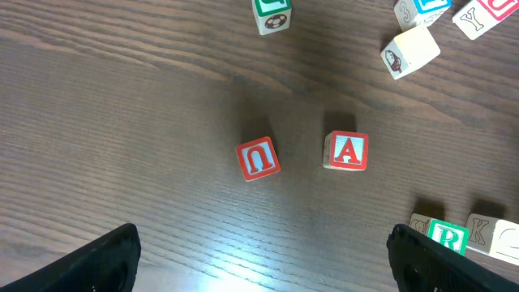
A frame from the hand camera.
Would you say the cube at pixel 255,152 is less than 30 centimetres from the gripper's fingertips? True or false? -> true
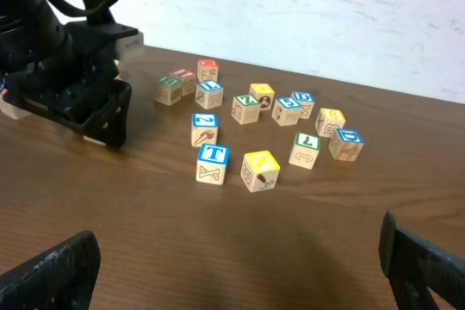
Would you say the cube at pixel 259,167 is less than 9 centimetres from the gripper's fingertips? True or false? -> false
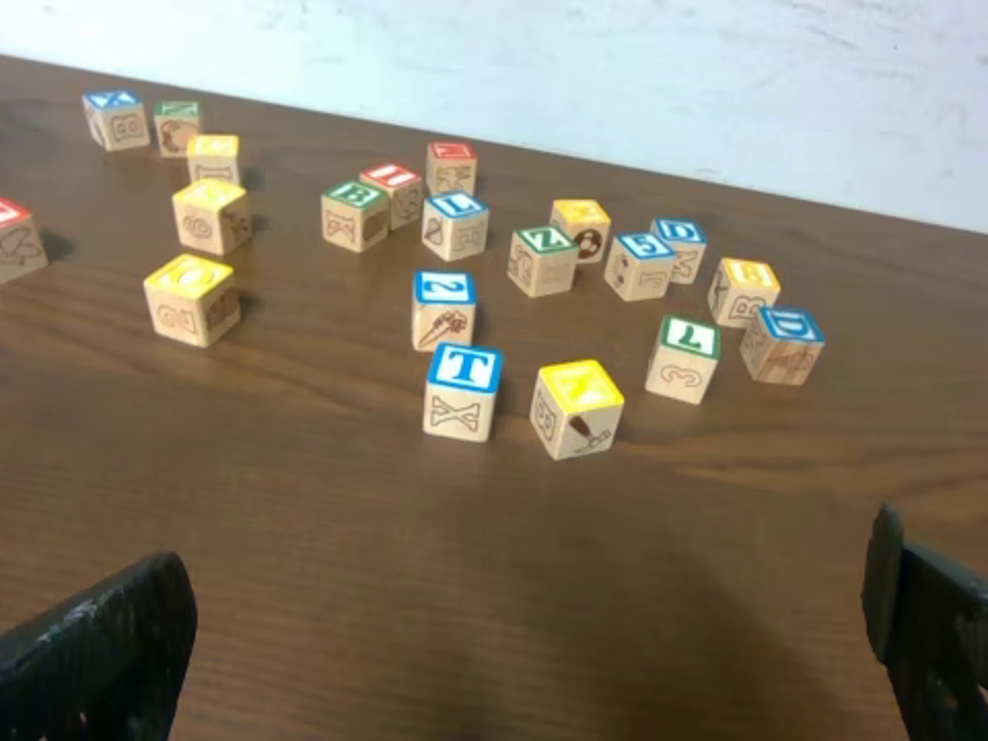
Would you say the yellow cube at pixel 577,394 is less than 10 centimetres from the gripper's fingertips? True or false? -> false
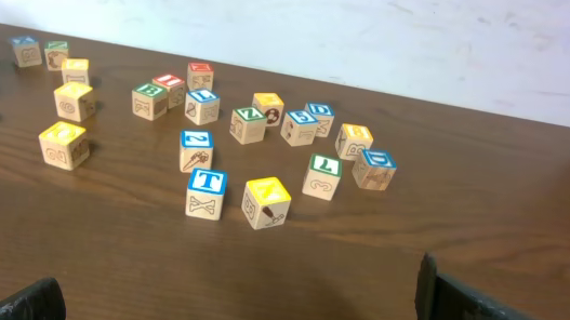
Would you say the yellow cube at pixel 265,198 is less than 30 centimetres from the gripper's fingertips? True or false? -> true
